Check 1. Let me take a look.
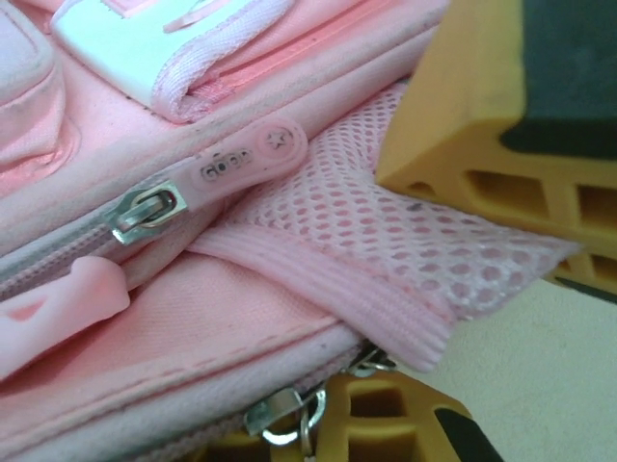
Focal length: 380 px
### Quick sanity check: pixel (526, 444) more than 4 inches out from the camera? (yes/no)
Yes

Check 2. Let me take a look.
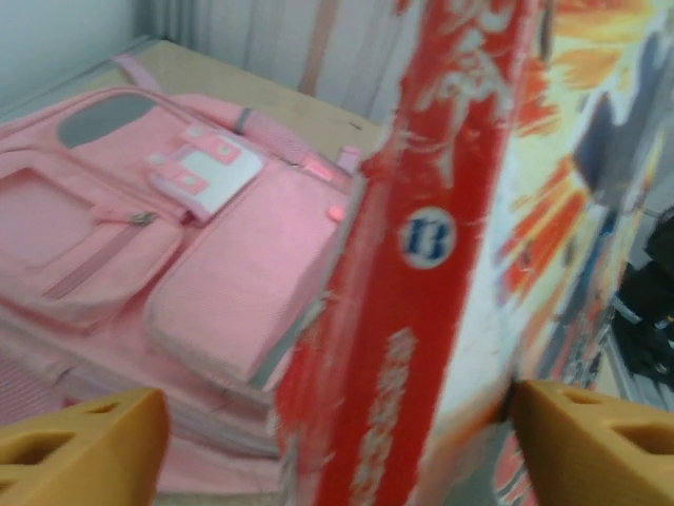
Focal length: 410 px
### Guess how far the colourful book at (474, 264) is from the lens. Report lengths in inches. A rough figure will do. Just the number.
3

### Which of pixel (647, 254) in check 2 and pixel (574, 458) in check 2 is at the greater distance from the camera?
pixel (647, 254) in check 2

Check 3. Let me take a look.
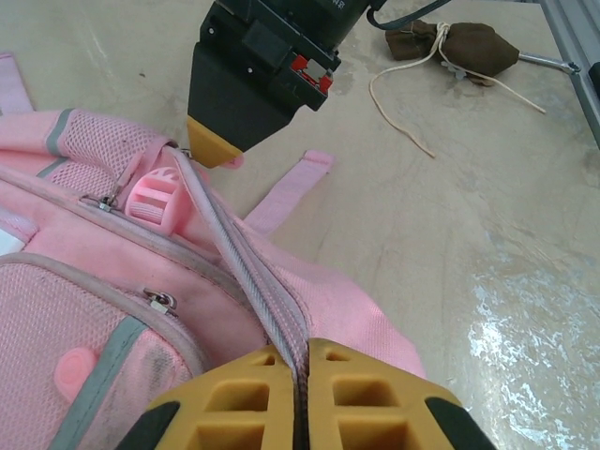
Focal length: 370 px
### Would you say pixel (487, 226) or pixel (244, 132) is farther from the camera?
pixel (487, 226)

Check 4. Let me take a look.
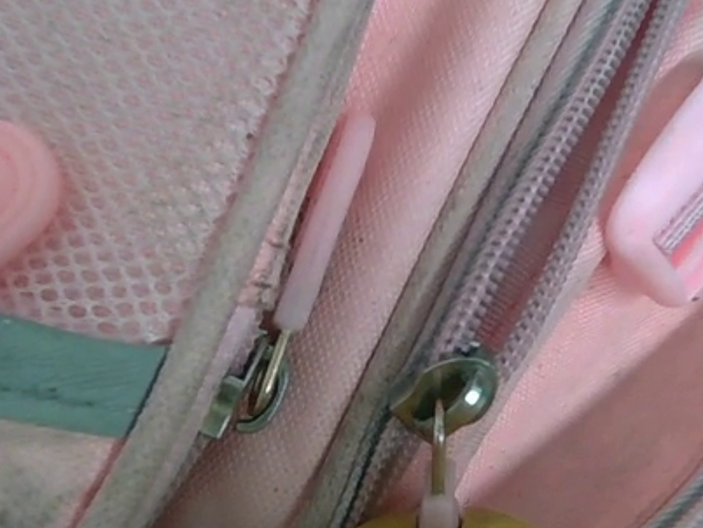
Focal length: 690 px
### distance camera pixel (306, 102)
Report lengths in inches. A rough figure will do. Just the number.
3

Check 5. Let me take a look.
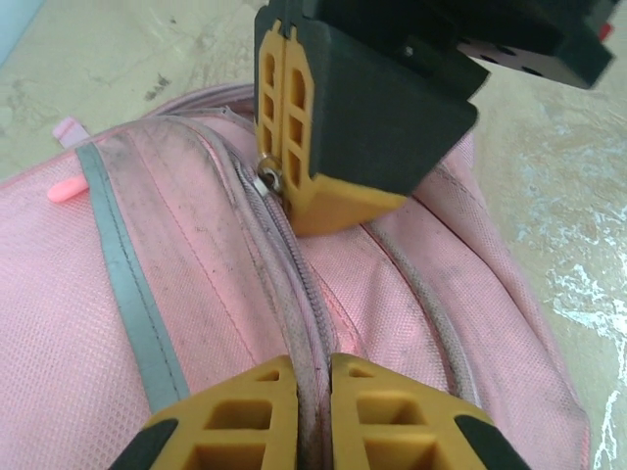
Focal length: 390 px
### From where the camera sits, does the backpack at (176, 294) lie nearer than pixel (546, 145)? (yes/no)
Yes

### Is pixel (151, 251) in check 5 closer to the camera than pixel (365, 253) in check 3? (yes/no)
Yes

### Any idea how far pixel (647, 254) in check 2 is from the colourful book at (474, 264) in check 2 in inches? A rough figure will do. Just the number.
20

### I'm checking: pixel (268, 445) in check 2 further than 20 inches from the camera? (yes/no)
No

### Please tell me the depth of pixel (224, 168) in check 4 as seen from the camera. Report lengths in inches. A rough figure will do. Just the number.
3

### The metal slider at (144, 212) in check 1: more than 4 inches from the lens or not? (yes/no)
No

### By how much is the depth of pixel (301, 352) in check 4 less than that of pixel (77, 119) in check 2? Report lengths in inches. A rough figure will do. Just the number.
11

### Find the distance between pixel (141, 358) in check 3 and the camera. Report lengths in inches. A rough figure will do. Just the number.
6

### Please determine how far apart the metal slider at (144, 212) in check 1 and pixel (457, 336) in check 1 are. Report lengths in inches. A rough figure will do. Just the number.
5

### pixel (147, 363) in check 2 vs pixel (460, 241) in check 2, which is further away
pixel (147, 363) in check 2

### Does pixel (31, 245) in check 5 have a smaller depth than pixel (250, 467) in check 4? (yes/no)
No

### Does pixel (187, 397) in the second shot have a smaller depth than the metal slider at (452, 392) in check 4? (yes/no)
No

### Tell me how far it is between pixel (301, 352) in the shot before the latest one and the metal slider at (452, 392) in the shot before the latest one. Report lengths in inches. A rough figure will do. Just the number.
1

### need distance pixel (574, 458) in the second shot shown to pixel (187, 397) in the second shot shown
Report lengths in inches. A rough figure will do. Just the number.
9

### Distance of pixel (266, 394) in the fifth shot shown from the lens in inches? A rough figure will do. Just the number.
3

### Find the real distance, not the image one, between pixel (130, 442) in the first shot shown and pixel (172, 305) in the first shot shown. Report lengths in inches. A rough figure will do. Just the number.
1

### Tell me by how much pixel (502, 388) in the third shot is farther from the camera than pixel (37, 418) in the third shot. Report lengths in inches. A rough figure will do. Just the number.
3

